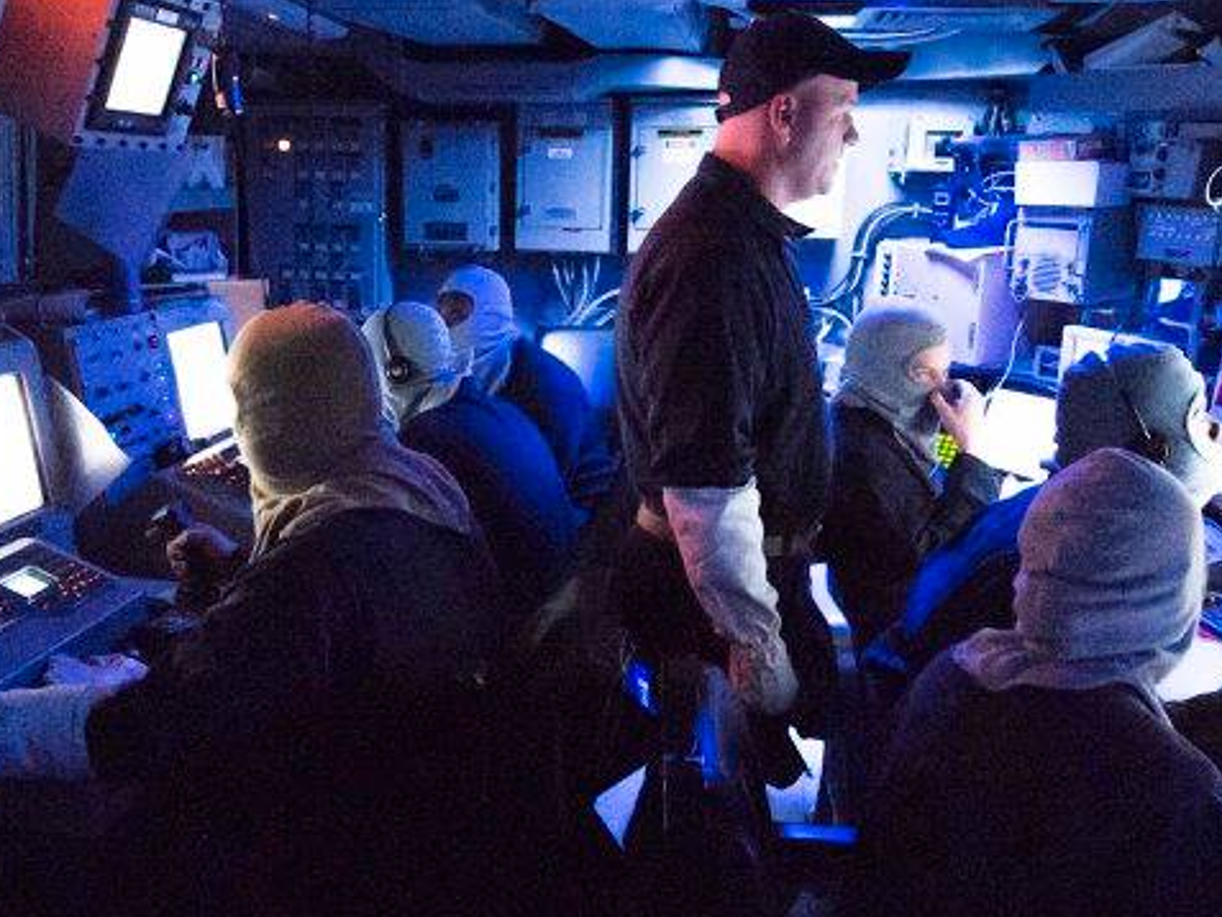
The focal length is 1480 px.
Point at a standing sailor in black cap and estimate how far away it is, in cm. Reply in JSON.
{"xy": [739, 375], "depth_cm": 181.0}
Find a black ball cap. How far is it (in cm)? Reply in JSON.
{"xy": [792, 60], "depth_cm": 187.4}
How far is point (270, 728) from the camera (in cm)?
153.1
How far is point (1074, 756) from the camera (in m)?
1.191
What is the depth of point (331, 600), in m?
1.543
